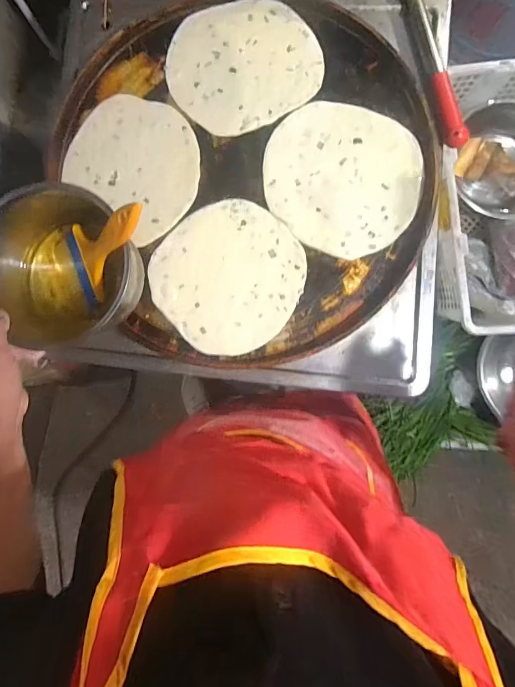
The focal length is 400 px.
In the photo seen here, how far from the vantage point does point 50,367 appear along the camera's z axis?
1132mm

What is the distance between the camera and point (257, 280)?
591 mm

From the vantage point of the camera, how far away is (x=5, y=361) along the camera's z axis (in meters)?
0.336

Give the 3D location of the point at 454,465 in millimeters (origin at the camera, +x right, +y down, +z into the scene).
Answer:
(558, 331, 1283)

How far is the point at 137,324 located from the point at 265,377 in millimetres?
205

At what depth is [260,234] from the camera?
1.925ft

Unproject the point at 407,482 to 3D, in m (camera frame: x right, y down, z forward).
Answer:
(0.318, 0.287, 0.961)

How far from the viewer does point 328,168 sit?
57.4 centimetres

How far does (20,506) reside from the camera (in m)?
0.363

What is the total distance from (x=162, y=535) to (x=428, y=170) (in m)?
0.546

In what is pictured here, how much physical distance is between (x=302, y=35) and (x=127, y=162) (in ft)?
1.063

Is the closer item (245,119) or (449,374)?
(245,119)

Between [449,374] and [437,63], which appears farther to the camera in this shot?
[449,374]

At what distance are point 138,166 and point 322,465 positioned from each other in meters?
0.493

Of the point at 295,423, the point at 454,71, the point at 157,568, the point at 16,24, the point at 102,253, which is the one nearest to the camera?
the point at 157,568

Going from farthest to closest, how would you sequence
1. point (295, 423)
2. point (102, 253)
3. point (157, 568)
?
1. point (295, 423)
2. point (102, 253)
3. point (157, 568)

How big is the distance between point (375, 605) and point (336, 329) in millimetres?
391

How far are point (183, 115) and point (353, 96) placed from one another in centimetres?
25.8

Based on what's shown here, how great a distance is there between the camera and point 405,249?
57.5 cm

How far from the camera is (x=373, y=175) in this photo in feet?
1.869

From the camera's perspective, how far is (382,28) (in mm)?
585

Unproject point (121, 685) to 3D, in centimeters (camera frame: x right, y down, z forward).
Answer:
(-6.3, 15.1, 20.4)

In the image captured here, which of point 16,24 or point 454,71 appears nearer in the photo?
point 454,71
